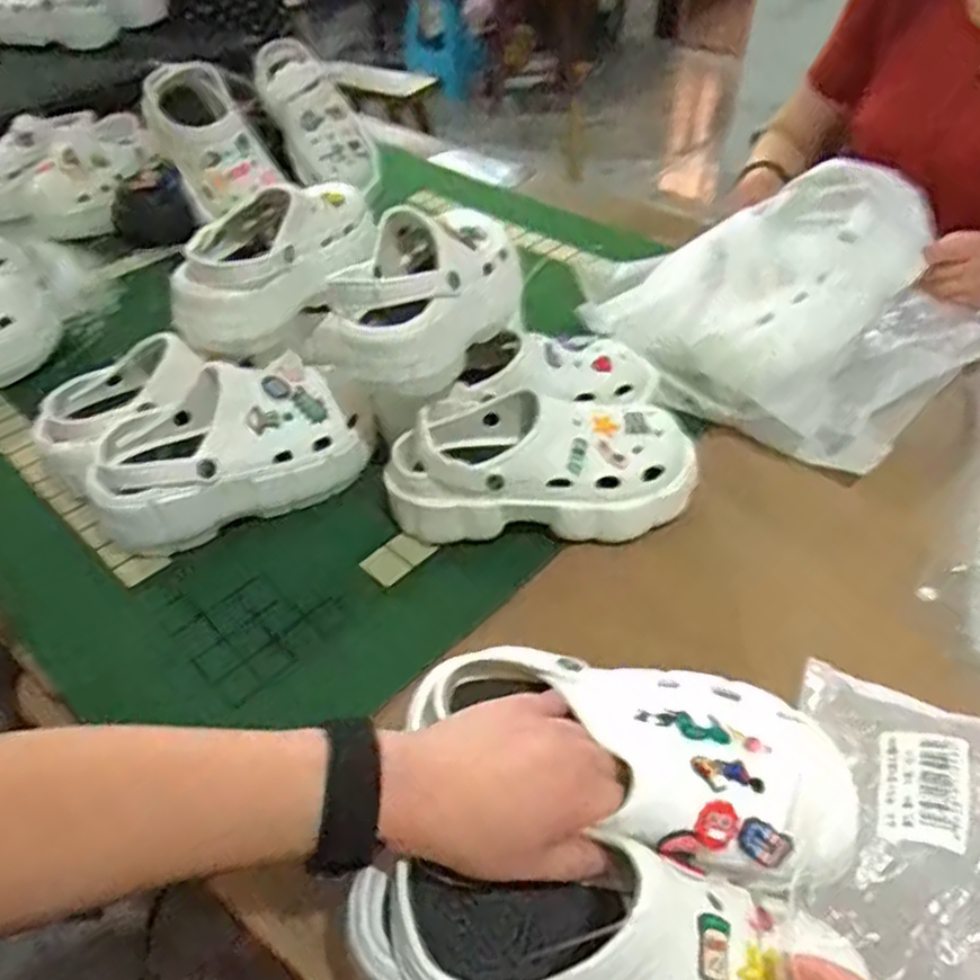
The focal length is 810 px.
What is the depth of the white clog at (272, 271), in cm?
77.5
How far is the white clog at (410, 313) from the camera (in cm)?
71.4
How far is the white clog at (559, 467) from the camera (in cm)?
70.0
